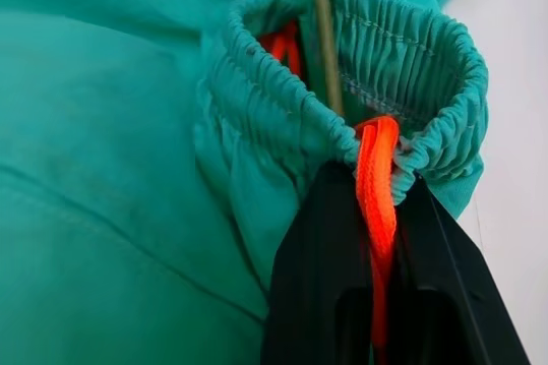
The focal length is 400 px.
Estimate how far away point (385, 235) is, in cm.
6.4
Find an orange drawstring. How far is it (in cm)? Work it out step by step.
Pixel: (380, 132)
Opposite edges: (373, 345), (377, 118)
Size in pixels = sqrt((377 - 373)**2 + (345 - 118)**2) = 227 px
Actual size ~ 3.9 cm
Distance from the camera = focal length * actual size / size in pixels = 400 * 3.9 / 227 = 6.9 cm
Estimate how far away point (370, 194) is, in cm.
6.6
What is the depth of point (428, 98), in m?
0.094
